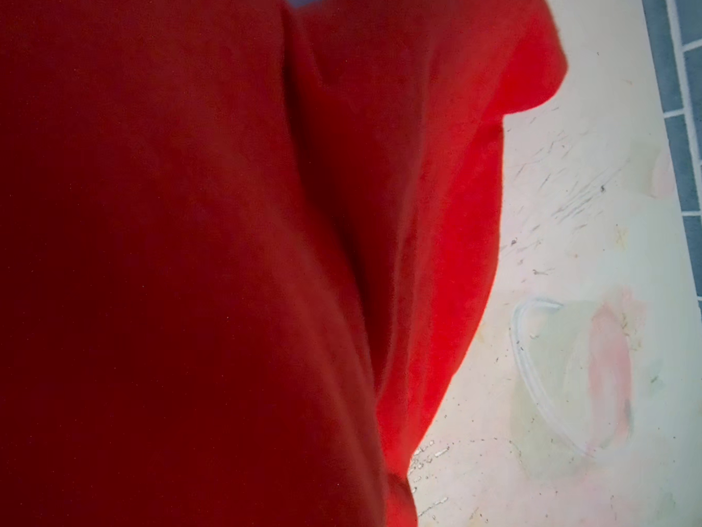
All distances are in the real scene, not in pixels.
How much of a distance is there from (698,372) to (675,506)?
7.50 inches

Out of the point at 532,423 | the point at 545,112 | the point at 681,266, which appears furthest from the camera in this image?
the point at 681,266

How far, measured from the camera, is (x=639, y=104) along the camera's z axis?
16.50 inches

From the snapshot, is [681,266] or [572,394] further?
[681,266]

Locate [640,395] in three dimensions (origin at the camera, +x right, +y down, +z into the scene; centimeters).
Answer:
(35.9, 15.4, 49.4)

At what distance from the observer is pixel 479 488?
1.197 feet

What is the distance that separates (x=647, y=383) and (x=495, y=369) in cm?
28.0

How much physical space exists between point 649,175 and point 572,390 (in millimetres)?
246

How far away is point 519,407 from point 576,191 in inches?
8.30

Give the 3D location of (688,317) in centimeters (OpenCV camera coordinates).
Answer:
(44.3, 6.6, 53.0)

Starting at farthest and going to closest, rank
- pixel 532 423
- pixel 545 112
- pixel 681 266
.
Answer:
pixel 681 266 > pixel 532 423 > pixel 545 112

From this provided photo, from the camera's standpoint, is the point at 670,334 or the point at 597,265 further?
the point at 670,334

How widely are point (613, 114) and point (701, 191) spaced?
15.3 centimetres

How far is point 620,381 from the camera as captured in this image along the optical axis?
0.468 m

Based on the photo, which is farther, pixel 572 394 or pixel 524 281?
pixel 572 394

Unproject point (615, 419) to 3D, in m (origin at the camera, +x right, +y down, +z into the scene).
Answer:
(0.317, 0.177, 0.473)

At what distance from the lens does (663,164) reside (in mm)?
457

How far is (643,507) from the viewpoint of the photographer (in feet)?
1.760

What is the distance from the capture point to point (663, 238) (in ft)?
1.564

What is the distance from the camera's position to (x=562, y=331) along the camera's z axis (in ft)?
1.308

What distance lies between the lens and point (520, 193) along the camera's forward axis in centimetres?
34.4

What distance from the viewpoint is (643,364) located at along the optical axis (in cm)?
49.0

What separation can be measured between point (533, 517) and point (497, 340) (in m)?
0.211
